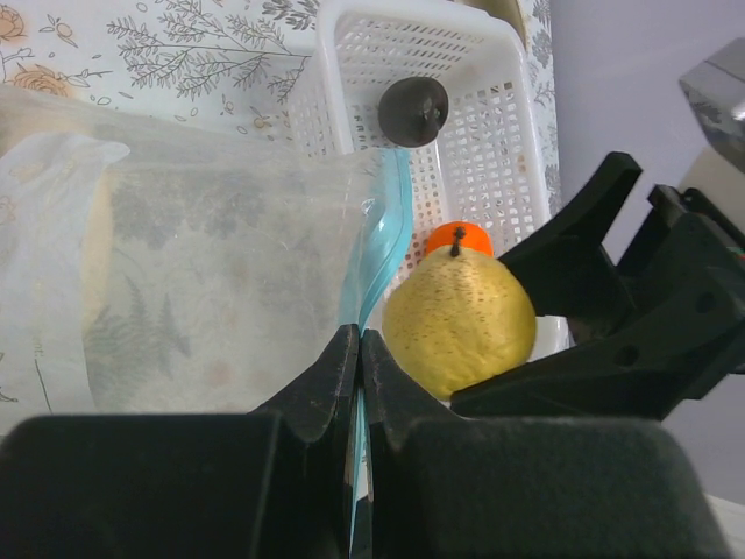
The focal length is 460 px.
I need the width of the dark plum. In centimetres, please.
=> The true width of the dark plum is 6.4 centimetres.
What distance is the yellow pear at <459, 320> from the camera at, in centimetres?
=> Seen from the camera, the yellow pear at <459, 320> lies at a depth of 19.4 centimetres.
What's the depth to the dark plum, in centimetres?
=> By my estimate, the dark plum is 40.4 centimetres from the camera.
